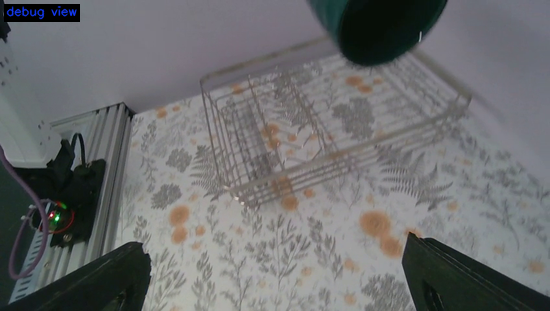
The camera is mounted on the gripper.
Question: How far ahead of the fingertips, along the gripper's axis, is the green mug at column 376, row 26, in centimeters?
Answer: 19 cm

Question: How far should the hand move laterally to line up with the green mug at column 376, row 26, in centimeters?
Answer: Right: 8 cm

